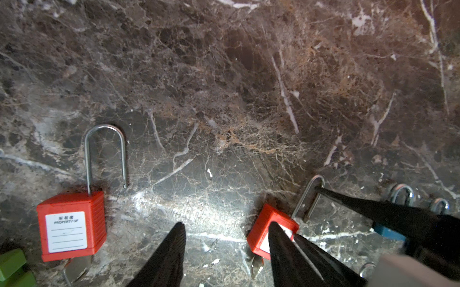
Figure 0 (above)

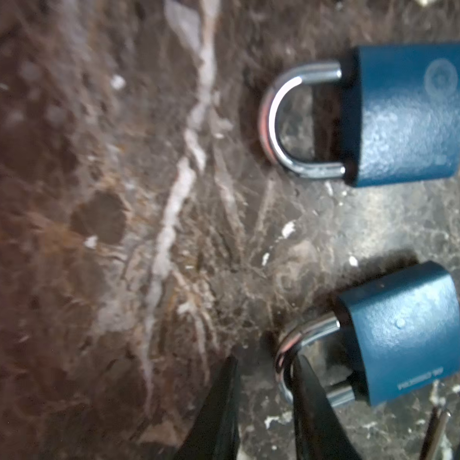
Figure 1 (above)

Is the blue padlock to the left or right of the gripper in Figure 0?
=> Right
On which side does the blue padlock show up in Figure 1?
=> Right
